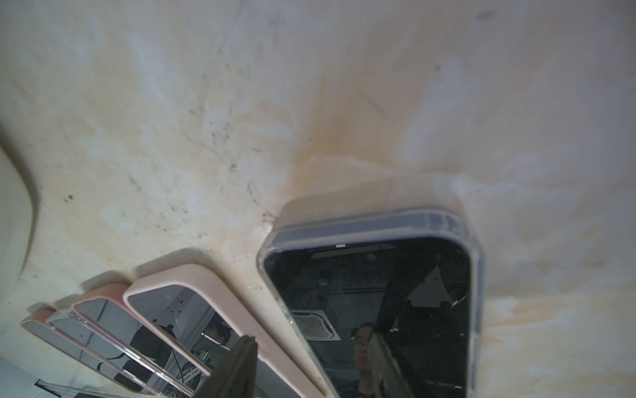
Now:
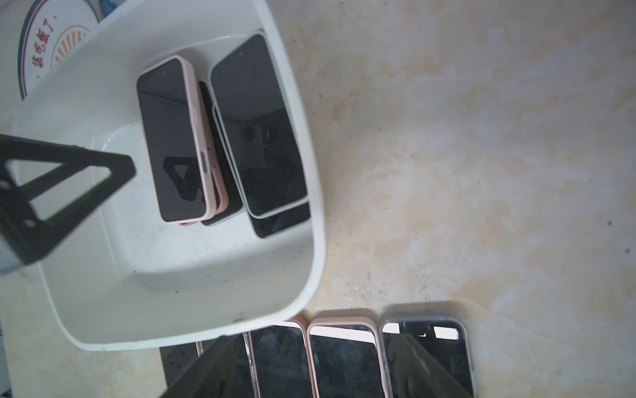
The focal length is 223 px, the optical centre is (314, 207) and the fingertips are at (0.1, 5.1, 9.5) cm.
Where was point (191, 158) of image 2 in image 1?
out of view
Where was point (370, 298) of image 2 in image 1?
[170, 227]
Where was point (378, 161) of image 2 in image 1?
out of view
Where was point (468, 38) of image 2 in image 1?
out of view
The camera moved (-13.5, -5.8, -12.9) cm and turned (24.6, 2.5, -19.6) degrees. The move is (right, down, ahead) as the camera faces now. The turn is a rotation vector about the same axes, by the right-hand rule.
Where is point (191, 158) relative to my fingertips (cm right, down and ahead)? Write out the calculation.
Same point in image 1: out of view, so can't triangulate
Depth ≈ 23.0 cm
Right of the camera ≈ -12.7 cm
Down from the camera ≈ -4.8 cm
Offset = (right, down, depth) - fingertips = (-12.7, -4.8, 23.0) - (0.1, 5.1, 9.5) = (-12.8, -9.9, 13.5) cm
Is that point where the fingertips would close? no
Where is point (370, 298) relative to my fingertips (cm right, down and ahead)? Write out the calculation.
Same point in image 1: (170, 227)
Lens distortion: small
Without the rotation = (170, 227) rotated by (-24.6, -2.5, 19.6) degrees = (126, 272)
Disparity in x = 126 - 370 = -244 px
Pixels from centre = 126 - 314 = -188 px
Depth = (focal length × move right - pixels from centre × move ahead) / disparity = (223 × (-13.5) - (-188) × (-12.9)) / (-244) = (-3010.5 - 2425.2) / (-244) = -5435.7 / (-244) = 22.3 cm
Right of the camera ≈ 5.6 cm
Down from the camera ≈ 8.5 cm
Offset = (right, down, depth) - fingertips = (5.6, 8.5, 22.3) - (0.1, 5.1, 9.5) = (5.5, 3.4, 12.8) cm
Is that point where the fingertips would close? no
